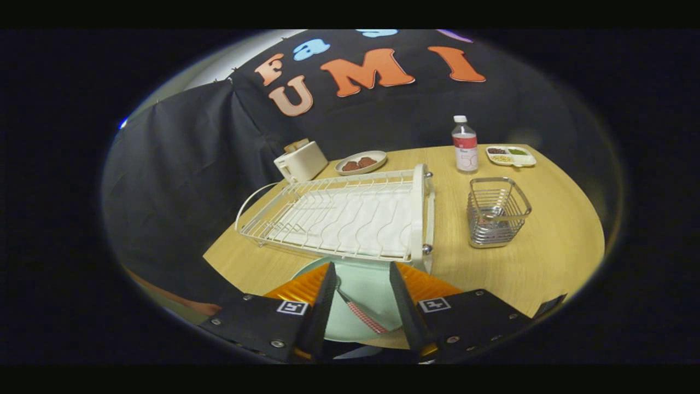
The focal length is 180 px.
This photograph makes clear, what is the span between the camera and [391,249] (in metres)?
0.286

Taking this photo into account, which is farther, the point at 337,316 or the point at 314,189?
the point at 314,189

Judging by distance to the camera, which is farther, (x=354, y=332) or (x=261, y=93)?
(x=261, y=93)

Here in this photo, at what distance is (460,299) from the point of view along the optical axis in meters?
0.070

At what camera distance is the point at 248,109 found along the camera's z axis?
75.3 centimetres

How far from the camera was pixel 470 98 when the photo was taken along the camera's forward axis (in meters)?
0.409

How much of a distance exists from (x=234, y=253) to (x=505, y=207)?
668 mm

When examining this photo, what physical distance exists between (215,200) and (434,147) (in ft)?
3.763

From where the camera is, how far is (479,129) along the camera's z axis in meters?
0.477

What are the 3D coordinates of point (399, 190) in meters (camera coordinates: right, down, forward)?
(0.105, -0.037, 0.415)

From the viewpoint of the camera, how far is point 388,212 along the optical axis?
368mm

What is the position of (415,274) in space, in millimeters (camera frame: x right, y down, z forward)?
(44, 59, 116)

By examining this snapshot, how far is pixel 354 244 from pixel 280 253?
0.575 ft

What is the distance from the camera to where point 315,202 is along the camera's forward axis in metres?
0.501

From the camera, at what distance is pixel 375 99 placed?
55.0 cm

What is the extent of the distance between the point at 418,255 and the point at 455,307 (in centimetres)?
9.3

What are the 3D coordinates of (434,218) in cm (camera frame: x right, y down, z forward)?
(14.9, 3.1, 31.2)

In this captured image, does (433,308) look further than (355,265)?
No

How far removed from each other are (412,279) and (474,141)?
38.5 centimetres

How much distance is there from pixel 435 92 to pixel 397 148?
11.86 inches

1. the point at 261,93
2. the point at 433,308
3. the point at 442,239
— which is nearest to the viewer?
the point at 433,308

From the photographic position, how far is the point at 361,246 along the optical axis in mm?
312

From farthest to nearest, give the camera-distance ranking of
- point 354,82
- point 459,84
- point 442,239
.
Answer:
1. point 354,82
2. point 459,84
3. point 442,239
